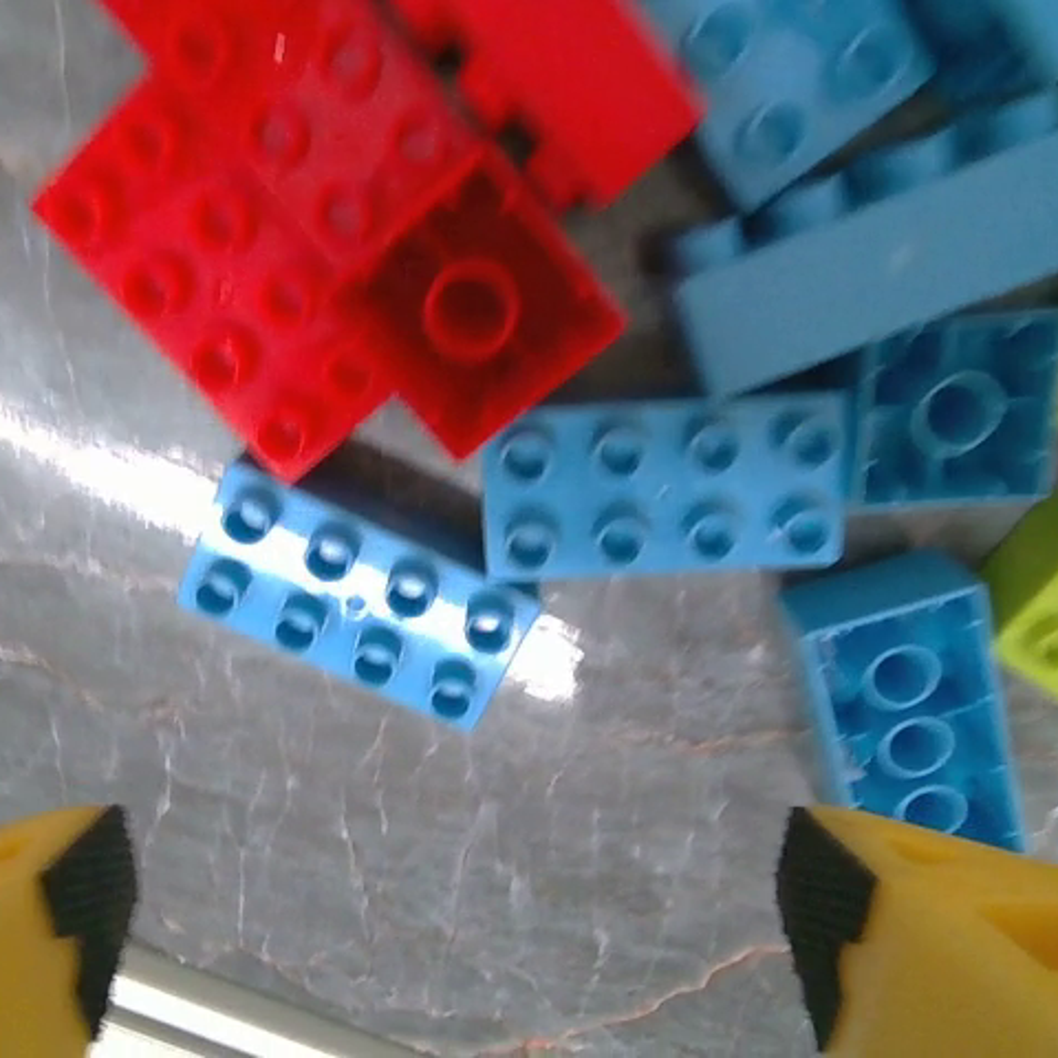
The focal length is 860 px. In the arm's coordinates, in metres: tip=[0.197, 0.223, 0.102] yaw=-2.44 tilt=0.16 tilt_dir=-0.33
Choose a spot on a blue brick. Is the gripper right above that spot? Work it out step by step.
Blue brick: pixel (355, 622)
Spot straight below the gripper: (484, 592)
Offset right in the picture ≈ -0.023 m
Offset up in the picture ≈ -0.008 m
Picture right, in the arm's axes = (cos(yaw), sin(yaw)) = (cos(-2.44), sin(-2.44)) = (-0.764, -0.645)
Picture up, in the arm's axes = (-sin(yaw), cos(yaw)) = (0.645, -0.764)
Move = offset right × picture right + offset up × picture up = -0.023 × (-0.764, -0.645) + (-0.008) × (0.645, -0.764) = (0.012, 0.021) m
New position = tip + move = (0.197, 0.223) + (0.012, 0.021) = (0.209, 0.244) m
Length of the move = √(0.012² + 0.021²) = 0.024 m
Lined up (within 0.02 m)? 0.024 ≥ 0.02, so no
